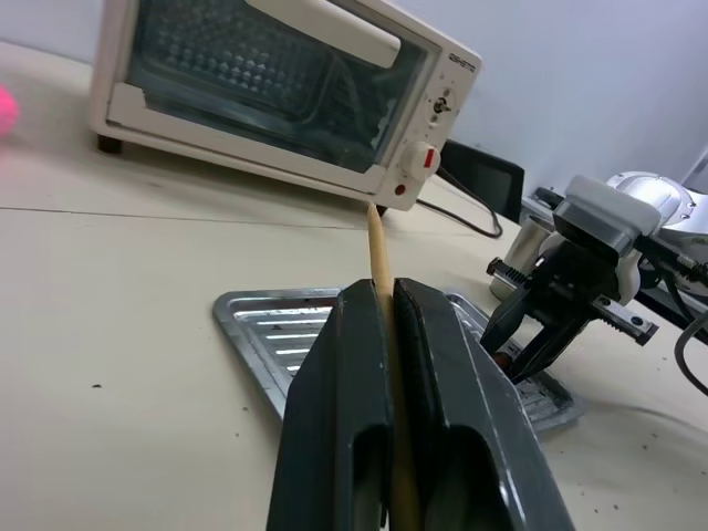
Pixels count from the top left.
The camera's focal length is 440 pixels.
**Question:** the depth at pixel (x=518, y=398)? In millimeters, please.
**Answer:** Roughly 65 mm.

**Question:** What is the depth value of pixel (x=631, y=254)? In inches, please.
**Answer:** 10.2 in or so.

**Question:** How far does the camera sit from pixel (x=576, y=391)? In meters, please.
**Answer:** Estimated at 0.328 m.

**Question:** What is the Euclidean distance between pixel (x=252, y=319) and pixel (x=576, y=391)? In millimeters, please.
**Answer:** Somewhere around 252 mm.

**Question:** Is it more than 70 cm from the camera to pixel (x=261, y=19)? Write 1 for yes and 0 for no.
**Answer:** 0

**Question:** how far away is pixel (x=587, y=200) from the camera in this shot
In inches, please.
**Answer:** Depth: 9.8 in.

